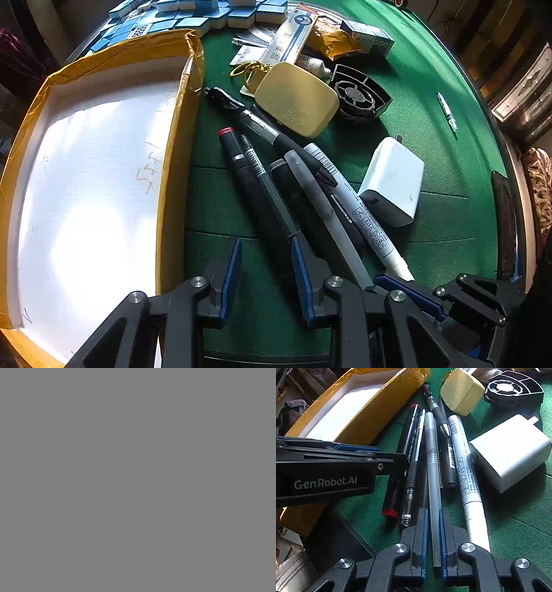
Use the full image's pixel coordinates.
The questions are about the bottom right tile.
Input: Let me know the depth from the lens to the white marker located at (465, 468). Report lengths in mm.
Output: 138 mm
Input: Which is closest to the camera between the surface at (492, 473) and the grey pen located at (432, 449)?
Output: the surface at (492, 473)
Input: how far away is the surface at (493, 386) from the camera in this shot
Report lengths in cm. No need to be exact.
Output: 16 cm
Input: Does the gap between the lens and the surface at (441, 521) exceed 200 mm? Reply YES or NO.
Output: NO
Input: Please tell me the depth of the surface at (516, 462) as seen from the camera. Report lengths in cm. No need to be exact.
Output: 11 cm
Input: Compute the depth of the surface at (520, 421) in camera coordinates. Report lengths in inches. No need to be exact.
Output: 5 in
